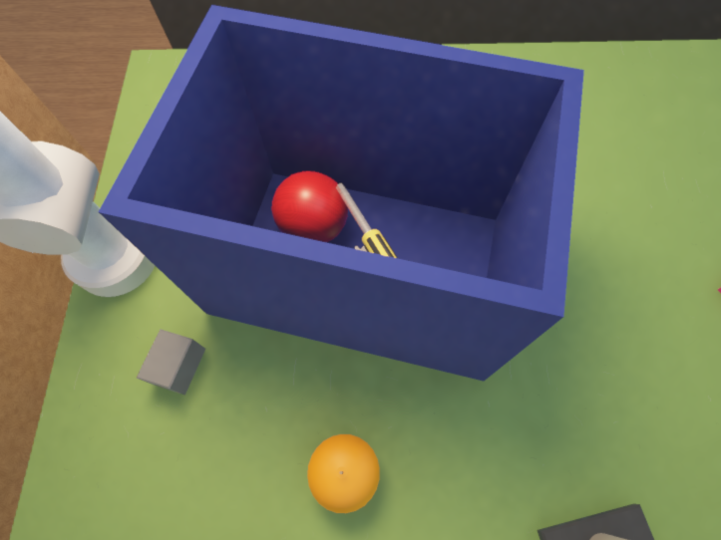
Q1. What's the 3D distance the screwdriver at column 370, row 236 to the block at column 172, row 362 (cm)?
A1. 22.1 centimeters

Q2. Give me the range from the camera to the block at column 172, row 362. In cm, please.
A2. The block at column 172, row 362 sits about 45.3 centimeters away.

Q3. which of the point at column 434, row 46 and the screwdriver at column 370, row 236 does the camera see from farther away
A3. The screwdriver at column 370, row 236 sits farther back.

